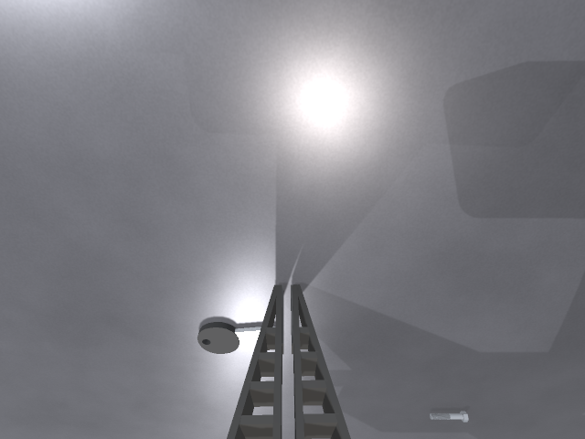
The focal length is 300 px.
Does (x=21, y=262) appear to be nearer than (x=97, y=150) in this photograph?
No

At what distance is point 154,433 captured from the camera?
0.636ft

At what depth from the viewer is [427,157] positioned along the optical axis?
94 mm

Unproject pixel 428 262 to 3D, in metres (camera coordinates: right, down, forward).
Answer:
(0.052, 0.017, 0.117)

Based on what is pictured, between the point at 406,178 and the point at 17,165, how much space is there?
125 mm

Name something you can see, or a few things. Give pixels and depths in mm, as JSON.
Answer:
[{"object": "key", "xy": [225, 337], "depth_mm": 137}, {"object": "bolt", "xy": [451, 416], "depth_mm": 172}]

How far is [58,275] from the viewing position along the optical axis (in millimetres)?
122

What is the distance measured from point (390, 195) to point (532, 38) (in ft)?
0.174

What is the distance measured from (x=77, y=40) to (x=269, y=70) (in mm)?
50

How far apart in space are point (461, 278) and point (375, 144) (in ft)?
0.226

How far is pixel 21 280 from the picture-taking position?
12.4cm

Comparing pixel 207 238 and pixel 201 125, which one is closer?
pixel 201 125

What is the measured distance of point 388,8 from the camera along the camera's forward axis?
7.4 centimetres

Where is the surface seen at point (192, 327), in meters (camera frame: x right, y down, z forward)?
(-0.046, 0.050, 0.139)

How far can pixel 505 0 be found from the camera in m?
0.073

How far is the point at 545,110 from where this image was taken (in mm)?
86

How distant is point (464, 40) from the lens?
7.8 centimetres
